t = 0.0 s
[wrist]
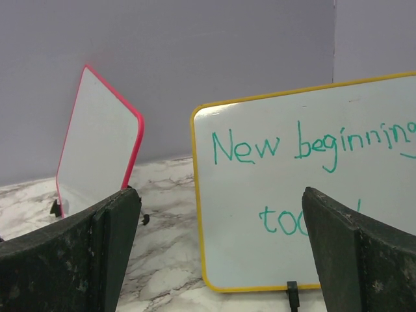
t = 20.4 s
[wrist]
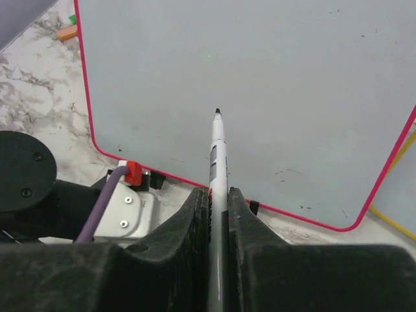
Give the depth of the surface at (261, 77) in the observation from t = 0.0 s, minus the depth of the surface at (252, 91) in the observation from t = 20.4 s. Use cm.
35.4 cm.

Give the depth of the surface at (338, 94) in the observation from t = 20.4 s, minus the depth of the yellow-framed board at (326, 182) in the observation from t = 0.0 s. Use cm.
-8.7 cm.

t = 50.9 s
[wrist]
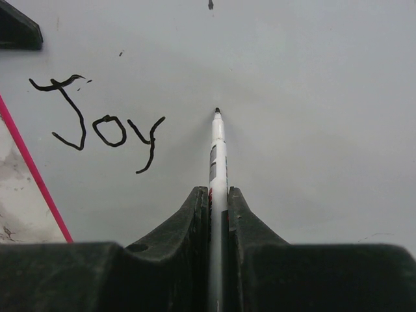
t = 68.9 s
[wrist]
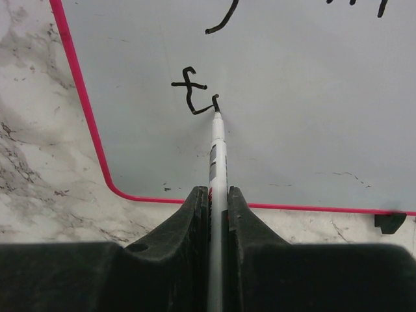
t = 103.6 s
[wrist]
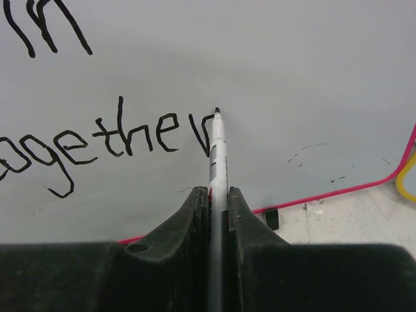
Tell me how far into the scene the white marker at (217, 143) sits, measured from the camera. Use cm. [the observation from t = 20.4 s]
17.2 cm.

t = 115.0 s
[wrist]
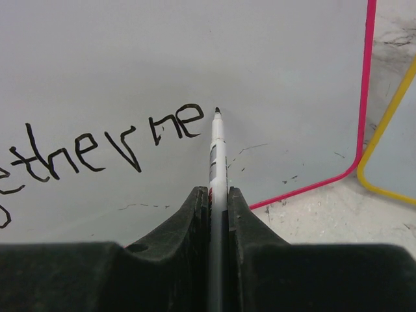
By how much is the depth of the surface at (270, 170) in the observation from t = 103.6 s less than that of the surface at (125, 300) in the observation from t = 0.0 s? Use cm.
19.4 cm.

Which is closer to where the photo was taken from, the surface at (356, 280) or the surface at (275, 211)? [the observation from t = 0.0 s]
The surface at (356, 280).

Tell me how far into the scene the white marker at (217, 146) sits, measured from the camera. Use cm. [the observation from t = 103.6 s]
16.5 cm.

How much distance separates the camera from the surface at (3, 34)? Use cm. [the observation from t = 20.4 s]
69.1 cm.

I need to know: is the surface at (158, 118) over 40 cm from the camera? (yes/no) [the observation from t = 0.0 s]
Yes.

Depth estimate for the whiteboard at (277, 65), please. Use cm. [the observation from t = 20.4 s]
30.6 cm.

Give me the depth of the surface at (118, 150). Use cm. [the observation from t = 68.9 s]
22.6 cm.

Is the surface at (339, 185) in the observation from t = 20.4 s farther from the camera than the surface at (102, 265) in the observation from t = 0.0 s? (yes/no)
Yes.

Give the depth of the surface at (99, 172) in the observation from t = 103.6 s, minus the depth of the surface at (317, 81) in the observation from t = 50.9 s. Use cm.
3.7 cm.

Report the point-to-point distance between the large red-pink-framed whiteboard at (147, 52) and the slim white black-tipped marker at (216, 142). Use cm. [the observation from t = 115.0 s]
6.8 cm.

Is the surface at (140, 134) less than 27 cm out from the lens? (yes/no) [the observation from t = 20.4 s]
No.

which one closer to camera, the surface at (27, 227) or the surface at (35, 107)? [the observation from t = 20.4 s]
The surface at (27, 227).

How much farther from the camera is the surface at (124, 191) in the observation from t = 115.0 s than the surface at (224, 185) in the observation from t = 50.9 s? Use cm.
9.0 cm.

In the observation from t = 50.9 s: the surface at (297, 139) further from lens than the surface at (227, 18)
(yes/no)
Yes.

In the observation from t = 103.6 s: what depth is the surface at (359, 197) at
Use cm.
30.2 cm.

